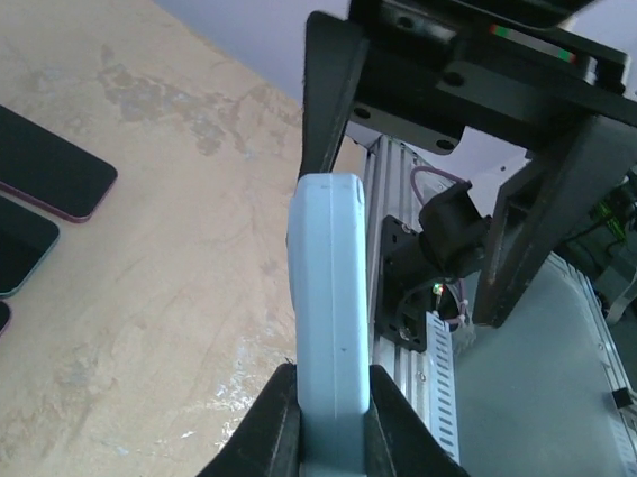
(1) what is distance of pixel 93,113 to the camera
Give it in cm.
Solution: 43.2 centimeters
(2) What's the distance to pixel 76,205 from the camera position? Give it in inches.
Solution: 14.1 inches
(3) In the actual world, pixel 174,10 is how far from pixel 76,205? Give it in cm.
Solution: 45.4 centimeters
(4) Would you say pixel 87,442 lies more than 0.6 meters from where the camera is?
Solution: no
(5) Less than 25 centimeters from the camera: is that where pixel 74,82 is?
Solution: no
